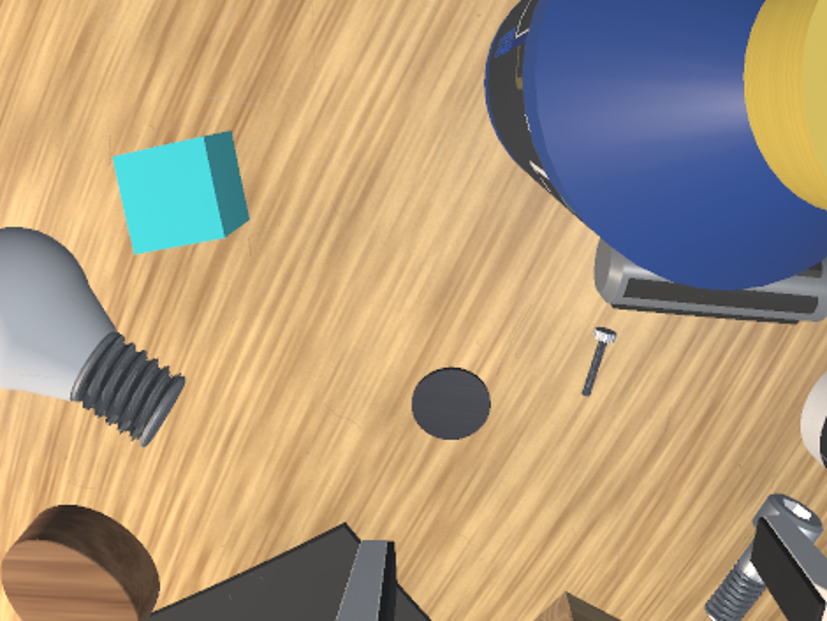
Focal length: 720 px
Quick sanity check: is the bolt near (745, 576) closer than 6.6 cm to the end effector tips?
nope
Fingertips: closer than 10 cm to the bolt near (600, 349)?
yep
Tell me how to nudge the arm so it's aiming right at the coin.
left by 2.9 cm, up by 0.6 cm
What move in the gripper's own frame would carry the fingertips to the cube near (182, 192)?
left by 10.0 cm, up by 7.6 cm, forward by 4.8 cm
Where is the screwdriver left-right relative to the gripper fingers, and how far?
right by 6.3 cm
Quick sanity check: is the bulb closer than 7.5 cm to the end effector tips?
nope
